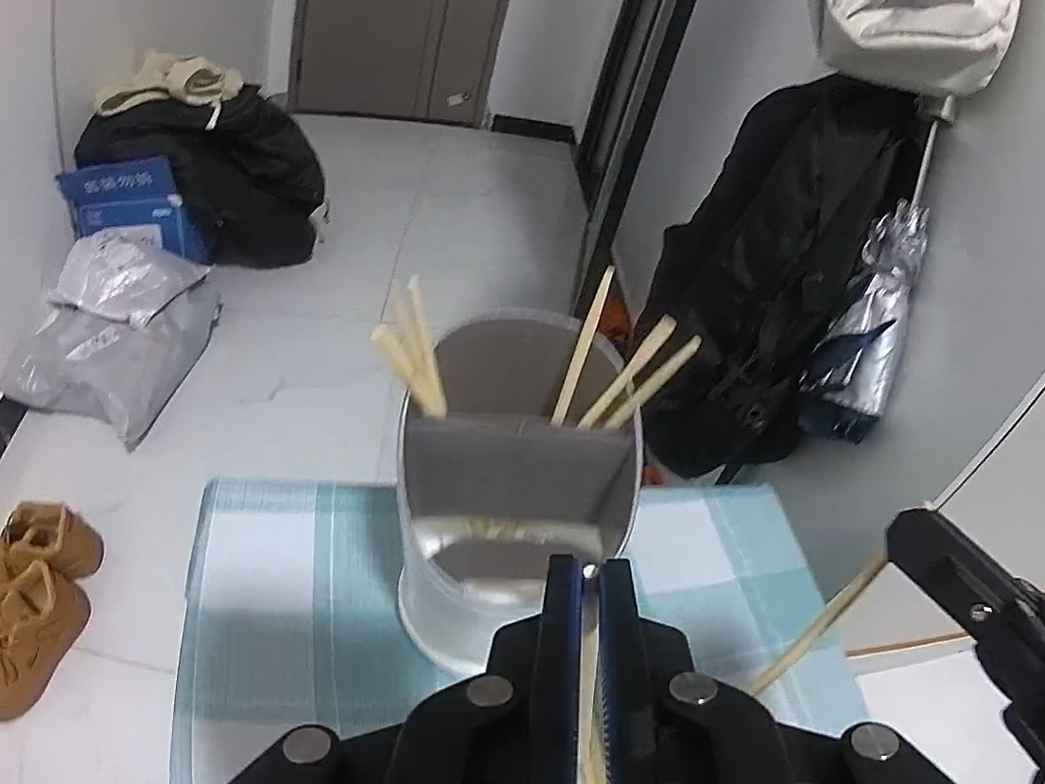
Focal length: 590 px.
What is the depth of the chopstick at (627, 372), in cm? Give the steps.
Real span: about 6.8 cm
Endpoints: (581, 428), (672, 319)
Span in the image = sqrt((672 - 581)^2 + (428 - 319)^2) = 142 px
Depth = focal length * real span / span in the image = 590 * 6.8 / 142 = 28.3 cm
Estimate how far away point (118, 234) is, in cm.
85.8
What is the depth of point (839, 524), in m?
0.563
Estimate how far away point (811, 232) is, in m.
0.438
